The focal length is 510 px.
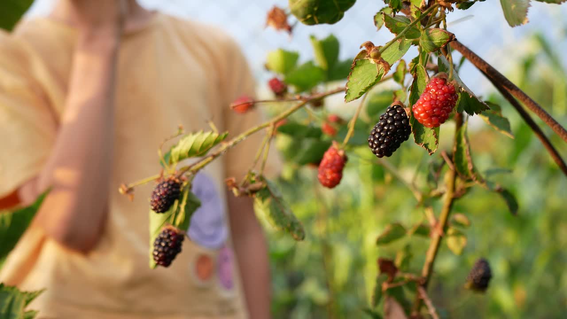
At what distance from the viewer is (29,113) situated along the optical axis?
92cm

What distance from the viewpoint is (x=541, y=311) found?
224 centimetres

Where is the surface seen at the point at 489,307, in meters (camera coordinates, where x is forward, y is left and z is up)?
(1.69, -0.69, -0.49)

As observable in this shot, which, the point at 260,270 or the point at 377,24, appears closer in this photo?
the point at 377,24

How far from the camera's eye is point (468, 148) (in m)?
0.34

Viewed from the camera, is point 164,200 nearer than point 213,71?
Yes

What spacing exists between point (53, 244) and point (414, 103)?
0.82 metres

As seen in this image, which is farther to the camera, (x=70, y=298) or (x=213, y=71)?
(x=213, y=71)

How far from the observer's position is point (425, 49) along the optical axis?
0.25 metres

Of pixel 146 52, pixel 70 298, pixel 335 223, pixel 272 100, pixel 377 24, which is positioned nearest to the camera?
pixel 377 24

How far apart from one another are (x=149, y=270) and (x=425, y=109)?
786mm

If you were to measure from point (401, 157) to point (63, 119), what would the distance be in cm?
62

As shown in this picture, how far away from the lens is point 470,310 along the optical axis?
8.13ft

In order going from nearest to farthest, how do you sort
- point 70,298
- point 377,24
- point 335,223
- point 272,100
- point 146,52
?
point 377,24 → point 272,100 → point 70,298 → point 146,52 → point 335,223

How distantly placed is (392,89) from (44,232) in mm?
701

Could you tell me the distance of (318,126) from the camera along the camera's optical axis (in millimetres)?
530

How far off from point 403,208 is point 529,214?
1.58 ft

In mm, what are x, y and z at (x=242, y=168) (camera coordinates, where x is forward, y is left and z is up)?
(1153, 92, -20)

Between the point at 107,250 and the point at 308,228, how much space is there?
4.99ft

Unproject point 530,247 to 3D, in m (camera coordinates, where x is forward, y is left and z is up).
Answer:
(1.82, -0.89, -0.32)

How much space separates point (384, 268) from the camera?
442 mm

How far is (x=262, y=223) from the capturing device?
1.68 m

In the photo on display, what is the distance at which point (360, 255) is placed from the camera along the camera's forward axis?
189 centimetres
